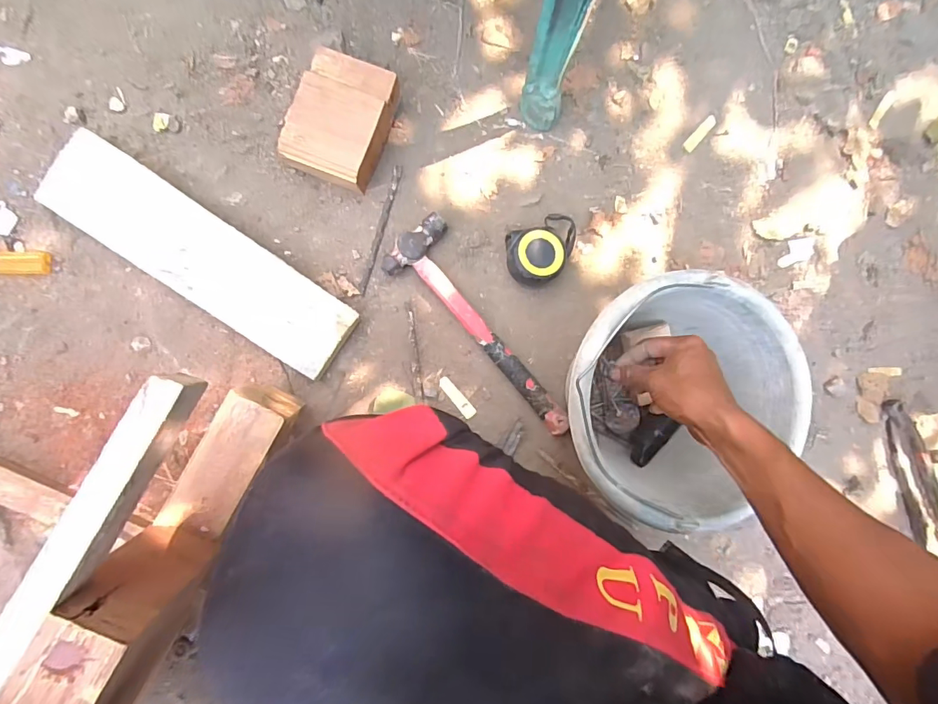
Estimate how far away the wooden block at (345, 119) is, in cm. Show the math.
Opposite edges: (361, 60), (318, 177)
Physical size parallel to the image plane: about 14.8 cm
Apparent size = sqrt((361 - 318)^2 + (177 - 60)^2) = 125 px
Focal length: about 470 px
Depth = focal length * physical size / apparent size = 470 * 14.8 / 125 = 55.6 cm
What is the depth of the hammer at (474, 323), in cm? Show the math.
Opposite edges: (386, 254), (568, 431)
Physical size parallel to the image plane: about 31.7 cm
Apparent size = sqrt((568 - 386)^2 + (431 - 254)^2) = 254 px
Depth = focal length * physical size / apparent size = 470 * 31.7 / 254 = 58.7 cm
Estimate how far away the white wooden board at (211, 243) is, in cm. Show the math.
Opposite edges: (55, 159), (338, 348)
Physical size parallel to the image plane: about 38.9 cm
Apparent size = sqrt((338 - 55)^2 + (348 - 159)^2) = 340 px
Depth = focal length * physical size / apparent size = 470 * 38.9 / 340 = 53.8 cm
